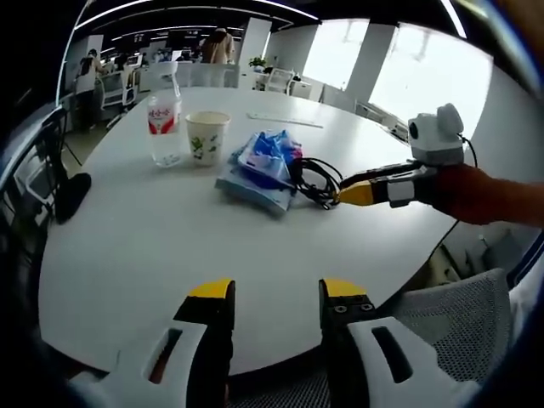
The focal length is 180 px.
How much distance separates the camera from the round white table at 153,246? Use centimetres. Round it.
approximately 16 cm

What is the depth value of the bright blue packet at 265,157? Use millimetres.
approximately 261 mm

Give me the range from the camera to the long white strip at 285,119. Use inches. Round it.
approximately 23 in

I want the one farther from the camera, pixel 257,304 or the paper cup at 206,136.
the paper cup at 206,136

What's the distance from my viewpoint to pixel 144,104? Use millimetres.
approximately 481 mm

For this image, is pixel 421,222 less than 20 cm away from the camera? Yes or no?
no

